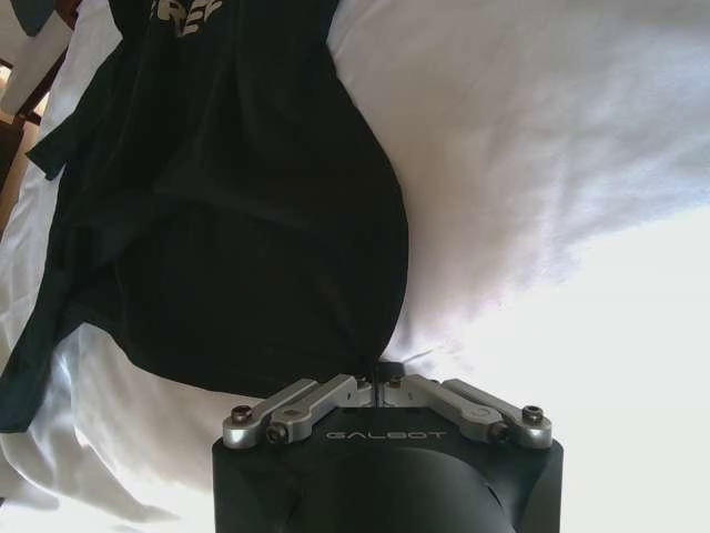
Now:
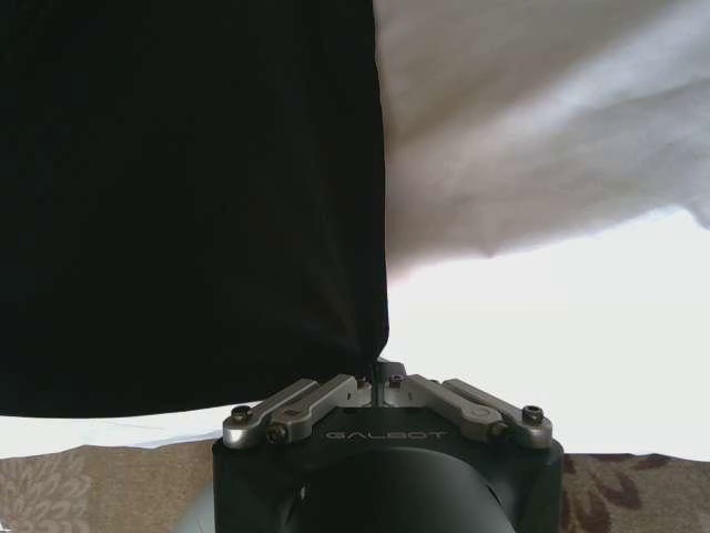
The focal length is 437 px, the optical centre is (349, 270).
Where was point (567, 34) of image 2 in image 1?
out of view
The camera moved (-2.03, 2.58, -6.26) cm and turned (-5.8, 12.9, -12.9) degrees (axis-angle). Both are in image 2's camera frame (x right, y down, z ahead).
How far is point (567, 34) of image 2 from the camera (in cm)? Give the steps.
Match in image 1: out of view, so can't triangulate
Depth ≈ 17.8 cm
